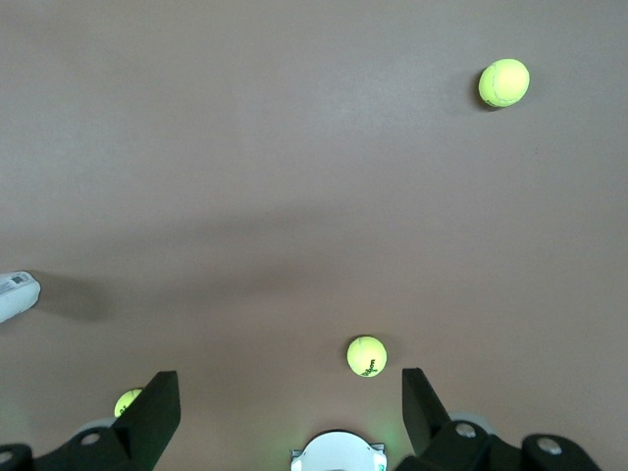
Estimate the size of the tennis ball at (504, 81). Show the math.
Real size ~ 6.4 cm
Edges: (504, 59), (504, 106)
Size in the image = 106 - 59 = 47 px
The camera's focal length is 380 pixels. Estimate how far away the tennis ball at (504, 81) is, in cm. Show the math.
Depth = focal length * real size / size in the image = 380 * 6.4 / 47 = 51.7 cm
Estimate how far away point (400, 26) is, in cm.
56.5
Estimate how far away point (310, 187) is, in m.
0.63
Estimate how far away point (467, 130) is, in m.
0.60
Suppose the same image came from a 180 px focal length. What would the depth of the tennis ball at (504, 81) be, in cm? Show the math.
Depth = focal length * real size / size in the image = 180 * 6.4 / 47 = 24.5 cm
